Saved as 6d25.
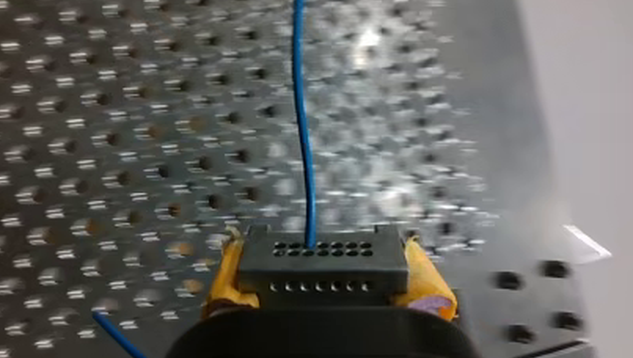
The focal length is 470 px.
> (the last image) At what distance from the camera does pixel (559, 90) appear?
0.276m
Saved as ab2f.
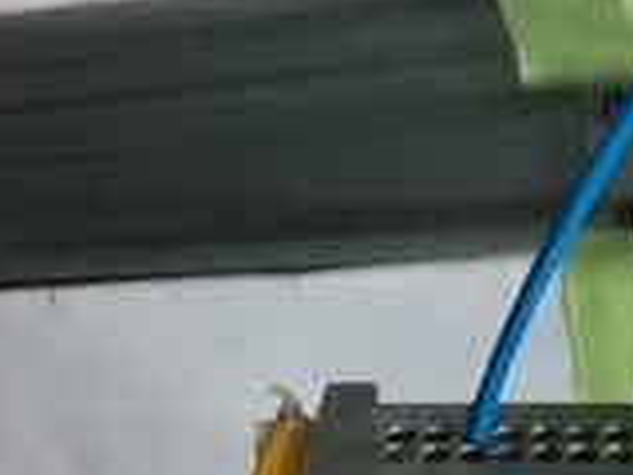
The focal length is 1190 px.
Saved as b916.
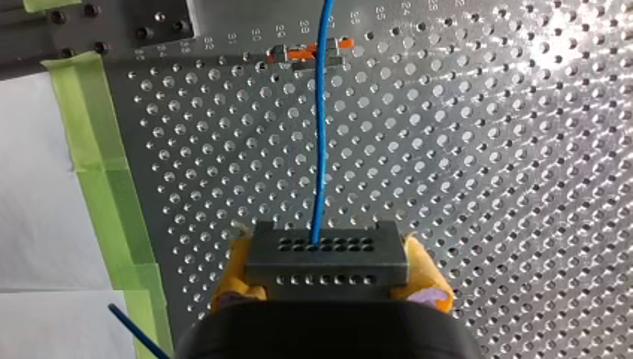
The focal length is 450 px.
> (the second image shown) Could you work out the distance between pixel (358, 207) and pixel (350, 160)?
0.015m
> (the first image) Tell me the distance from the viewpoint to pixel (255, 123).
0.242m
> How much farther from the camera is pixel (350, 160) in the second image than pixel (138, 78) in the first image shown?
0.126m
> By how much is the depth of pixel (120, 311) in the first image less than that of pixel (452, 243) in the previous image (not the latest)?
0.116m
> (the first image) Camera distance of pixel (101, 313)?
0.228m
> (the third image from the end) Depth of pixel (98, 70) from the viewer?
0.231m
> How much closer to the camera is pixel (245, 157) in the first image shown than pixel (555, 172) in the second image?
0.084m
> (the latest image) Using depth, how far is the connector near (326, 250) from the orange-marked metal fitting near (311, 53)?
0.125m
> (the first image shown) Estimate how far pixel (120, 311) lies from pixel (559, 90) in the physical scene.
0.267m
